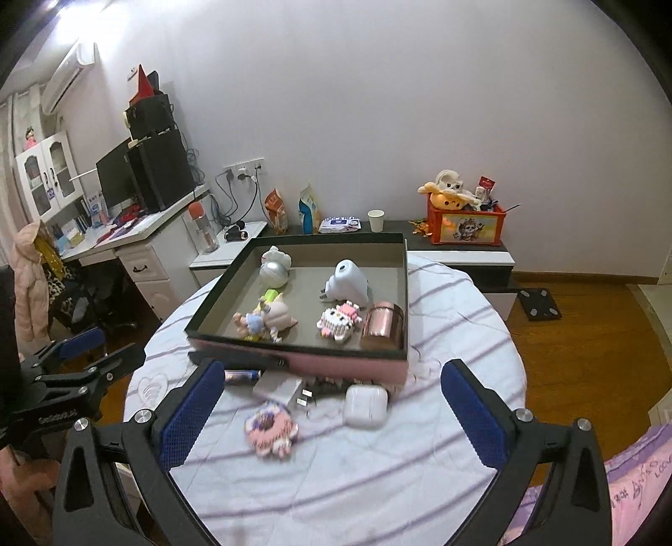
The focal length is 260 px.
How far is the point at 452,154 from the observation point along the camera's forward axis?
96.0 centimetres

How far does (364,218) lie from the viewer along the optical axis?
1252 millimetres

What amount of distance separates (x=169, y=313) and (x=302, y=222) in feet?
2.773

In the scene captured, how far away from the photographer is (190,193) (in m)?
1.115

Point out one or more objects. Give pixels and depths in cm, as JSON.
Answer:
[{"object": "silver ball toy", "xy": [274, 269], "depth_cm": 39.8}, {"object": "white charger", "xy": [279, 389], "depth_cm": 26.4}, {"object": "pink block donut", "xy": [271, 427], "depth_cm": 22.7}, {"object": "white earbud case", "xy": [364, 405], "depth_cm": 23.3}, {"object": "white plug", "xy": [346, 282], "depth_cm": 33.7}, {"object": "shiny pink tin", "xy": [383, 325], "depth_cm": 27.7}]

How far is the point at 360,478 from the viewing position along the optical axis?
18.9 centimetres

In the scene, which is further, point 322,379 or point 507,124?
point 507,124

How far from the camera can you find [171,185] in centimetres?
101.0

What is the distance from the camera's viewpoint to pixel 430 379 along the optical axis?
26.0 centimetres

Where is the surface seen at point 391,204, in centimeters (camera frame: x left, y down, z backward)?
(-29.2, -40.2, -118.0)

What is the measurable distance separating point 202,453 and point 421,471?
230 mm

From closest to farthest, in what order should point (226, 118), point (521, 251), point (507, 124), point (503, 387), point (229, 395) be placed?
point (503, 387)
point (229, 395)
point (507, 124)
point (226, 118)
point (521, 251)

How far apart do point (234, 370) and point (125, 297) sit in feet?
6.535

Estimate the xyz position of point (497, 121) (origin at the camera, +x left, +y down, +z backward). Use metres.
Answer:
(-0.744, -0.747, -0.796)

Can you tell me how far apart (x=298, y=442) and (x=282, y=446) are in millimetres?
22

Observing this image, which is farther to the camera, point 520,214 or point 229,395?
point 520,214

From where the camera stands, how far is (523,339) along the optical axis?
990 mm

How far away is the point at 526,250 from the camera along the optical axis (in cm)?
116.0
